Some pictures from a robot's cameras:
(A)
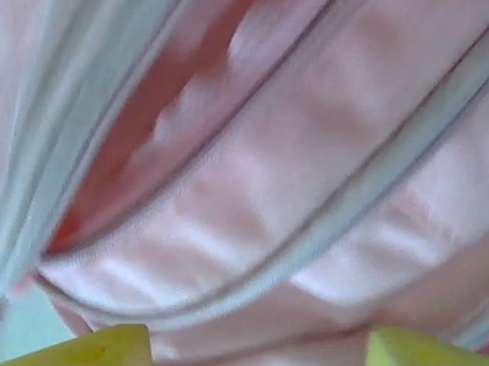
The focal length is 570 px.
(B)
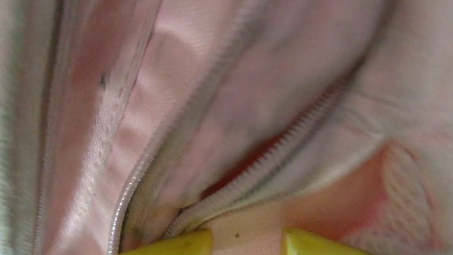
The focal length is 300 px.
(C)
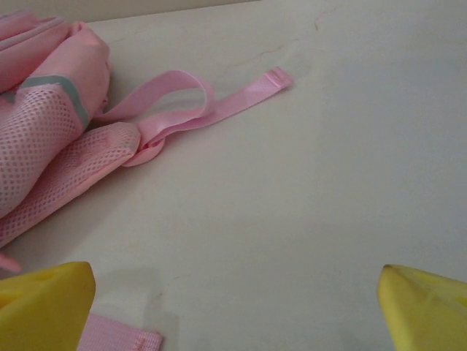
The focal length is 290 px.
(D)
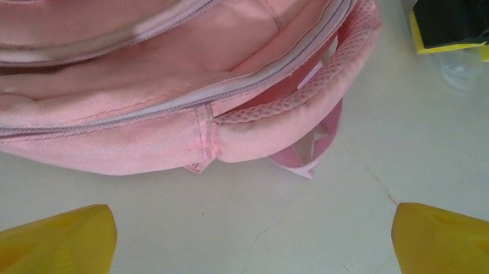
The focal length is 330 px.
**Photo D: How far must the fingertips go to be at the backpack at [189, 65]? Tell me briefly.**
Roughly 7.5 centimetres.

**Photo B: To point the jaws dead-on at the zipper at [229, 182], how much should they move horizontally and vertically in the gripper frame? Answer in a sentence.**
Adjust 0.5 centimetres left and 2.3 centimetres up.

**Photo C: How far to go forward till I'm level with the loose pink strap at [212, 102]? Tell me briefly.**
Something like 16.8 centimetres.

